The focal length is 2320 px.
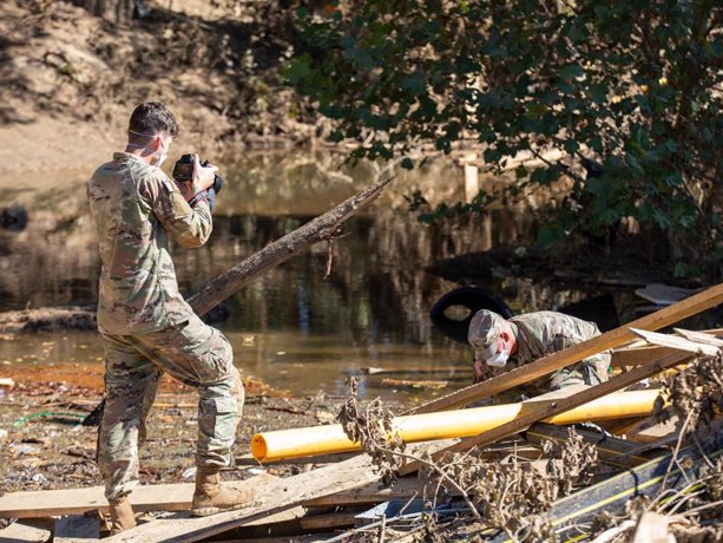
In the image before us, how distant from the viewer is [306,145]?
5435 centimetres

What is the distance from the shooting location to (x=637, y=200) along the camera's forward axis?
2261cm

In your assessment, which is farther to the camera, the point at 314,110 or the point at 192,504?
the point at 314,110

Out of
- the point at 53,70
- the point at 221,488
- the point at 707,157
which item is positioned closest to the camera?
the point at 221,488

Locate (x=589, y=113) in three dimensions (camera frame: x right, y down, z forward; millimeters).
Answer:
(2115, -1463, 21506)

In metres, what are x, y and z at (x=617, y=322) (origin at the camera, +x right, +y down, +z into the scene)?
(2.63, 0.53, 23.76)

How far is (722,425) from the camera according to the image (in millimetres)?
8560

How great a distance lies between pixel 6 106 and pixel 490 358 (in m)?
38.3

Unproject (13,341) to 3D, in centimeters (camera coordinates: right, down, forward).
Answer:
(-335, 68, 2227)

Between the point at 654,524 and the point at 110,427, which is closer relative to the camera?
the point at 654,524

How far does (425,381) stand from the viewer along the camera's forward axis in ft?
63.8

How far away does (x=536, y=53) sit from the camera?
22.3 metres

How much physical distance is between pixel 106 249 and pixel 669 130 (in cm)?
1462

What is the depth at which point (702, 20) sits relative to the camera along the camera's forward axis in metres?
22.8

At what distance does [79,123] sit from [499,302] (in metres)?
29.9

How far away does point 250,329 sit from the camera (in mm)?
23404

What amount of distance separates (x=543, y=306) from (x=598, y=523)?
699 inches

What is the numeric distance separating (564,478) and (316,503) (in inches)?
74.9

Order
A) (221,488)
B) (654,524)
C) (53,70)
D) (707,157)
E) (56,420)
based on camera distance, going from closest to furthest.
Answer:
(654,524) → (221,488) → (56,420) → (707,157) → (53,70)

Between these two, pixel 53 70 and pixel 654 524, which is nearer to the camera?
pixel 654 524

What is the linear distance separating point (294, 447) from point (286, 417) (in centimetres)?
713

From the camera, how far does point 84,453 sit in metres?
14.9

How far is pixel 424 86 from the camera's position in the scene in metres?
22.6
